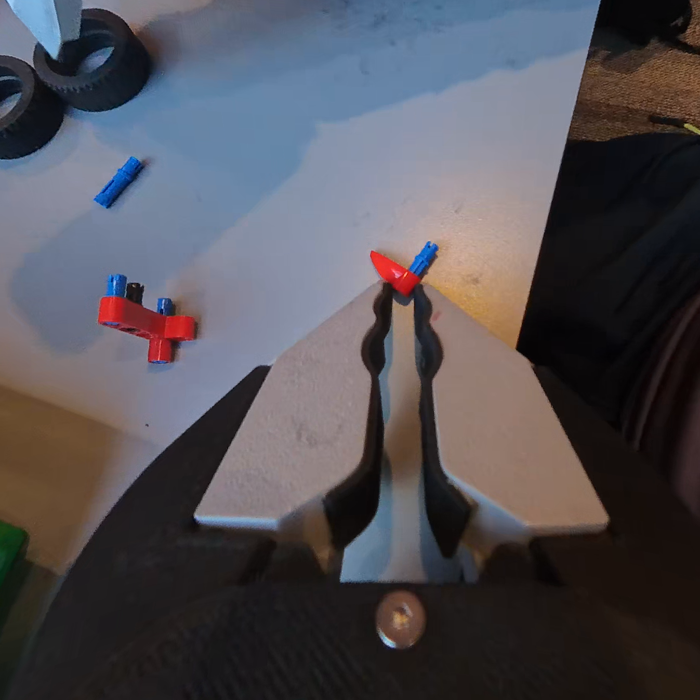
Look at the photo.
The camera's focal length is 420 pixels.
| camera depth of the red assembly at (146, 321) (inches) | 6.0 |
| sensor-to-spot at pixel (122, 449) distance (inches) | 6.4 |
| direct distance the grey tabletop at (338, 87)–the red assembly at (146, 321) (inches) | 4.8 |
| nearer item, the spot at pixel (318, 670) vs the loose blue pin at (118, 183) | spot at pixel (318, 670) |
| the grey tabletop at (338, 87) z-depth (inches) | 6.9 |
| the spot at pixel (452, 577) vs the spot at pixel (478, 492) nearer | spot at pixel (478, 492) |
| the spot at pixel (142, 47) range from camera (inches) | 7.5 |
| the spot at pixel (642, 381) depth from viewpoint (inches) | 7.2 |
